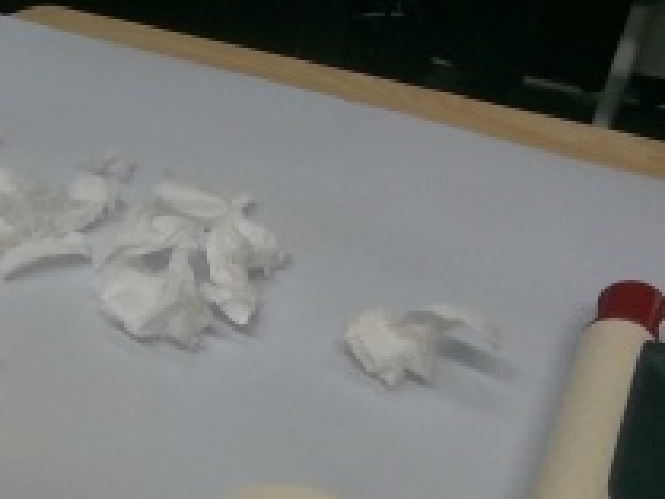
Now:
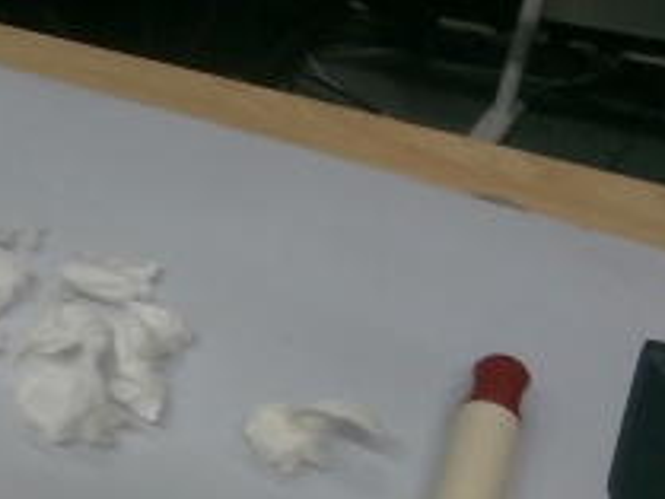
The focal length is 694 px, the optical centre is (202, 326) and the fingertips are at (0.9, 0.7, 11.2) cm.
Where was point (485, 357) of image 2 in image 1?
[614, 284]
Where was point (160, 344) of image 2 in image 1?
[254, 256]
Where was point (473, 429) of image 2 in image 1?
[603, 344]
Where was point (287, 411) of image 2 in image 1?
[393, 317]
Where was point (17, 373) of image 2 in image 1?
[102, 278]
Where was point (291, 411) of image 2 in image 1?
[397, 316]
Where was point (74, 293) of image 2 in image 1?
[165, 210]
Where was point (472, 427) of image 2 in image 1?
[602, 343]
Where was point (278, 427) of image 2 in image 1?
[382, 332]
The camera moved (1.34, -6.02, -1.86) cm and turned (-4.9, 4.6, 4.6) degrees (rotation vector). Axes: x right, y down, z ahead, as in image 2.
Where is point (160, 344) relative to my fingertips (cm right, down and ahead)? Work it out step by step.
In image 1: (254, 256)
Lens distortion: small
Corrected for the turn = (254, 256) rotated by (4.9, -4.6, -4.6) degrees = (190, 194)
Parallax in y = 194 - 344 = -150 px
Pixels from centre = 194 - 326 = -132 px
Depth = (focal length * move down - pixels from centre * move ahead) / parallax = (694 * (-6.02) - (-132) * (-1.86)) / (-150) = (-4177.88 - 245.52) / (-150) = -4423.4 / (-150) = 29.5 cm
Right of the camera = (x - centre x) * depth / focal length = (160 - 202) * 29.5 / 694 = -1.8 cm
Down from the camera = (y - centre y) * depth / focal length = (344 - 326) * 29.5 / 694 = 0.8 cm
From the fingertips = (right, down, depth) - fingertips = (-1.8, 0.8, 29.5) - (0.9, 0.7, 11.2) = (-2.7, 0.1, 18.3) cm
Would closing now pinch that exact spot? no
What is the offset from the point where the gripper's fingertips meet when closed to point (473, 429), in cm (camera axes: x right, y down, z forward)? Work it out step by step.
In image 1: (603, 344)
Lens distortion: small
Corrected for the turn = (603, 344) rotated by (4.9, -4.6, -4.6) degrees = (531, 256)
Parallax in y = 256 - 429 = -173 px
Pixels from centre = 256 - 326 = -70 px
Depth = (focal length * move down - pixels from centre * move ahead) / parallax = (694 * (-6.02) - (-70) * (-1.86)) / (-173) = (-4177.88 - 130.2) / (-173) = -4308.08 / (-173) = 24.9 cm
Right of the camera = (x - centre x) * depth / focal length = (473 - 202) * 24.9 / 694 = 9.7 cm
Down from the camera = (y - centre y) * depth / focal length = (429 - 326) * 24.9 / 694 = 3.7 cm
From the fingertips = (right, down, depth) - fingertips = (9.7, 3.7, 24.9) - (0.9, 0.7, 11.2) = (8.8, 3.0, 13.7) cm
Would closing now pinch that exact spot? no
